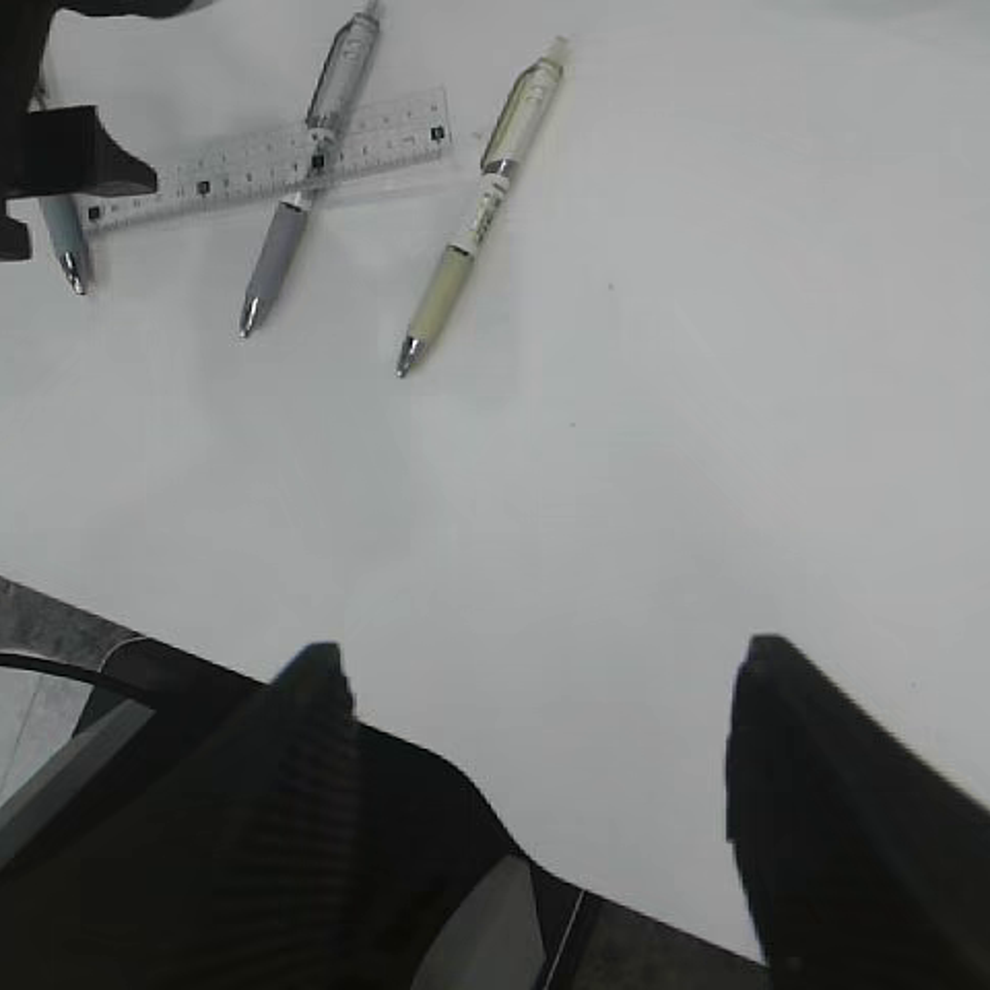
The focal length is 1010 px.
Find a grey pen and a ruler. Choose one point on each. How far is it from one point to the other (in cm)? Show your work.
Grey pen: at (357, 40), depth ≈ 40.8 cm
Ruler: at (403, 133), depth ≈ 40.9 cm
Offset in the image plane ≈ 4.1 cm
Depth offset = 40.9 - 40.8 = 0.1 cm
Straight-line distance = √(offset in the image plane² + depth offset²) = √(4.1² + 0.1²) = 4.1 cm
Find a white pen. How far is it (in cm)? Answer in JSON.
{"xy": [535, 87], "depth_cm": 39.7}
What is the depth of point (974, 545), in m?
0.371
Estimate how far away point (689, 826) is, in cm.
37.3
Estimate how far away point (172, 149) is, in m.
0.420
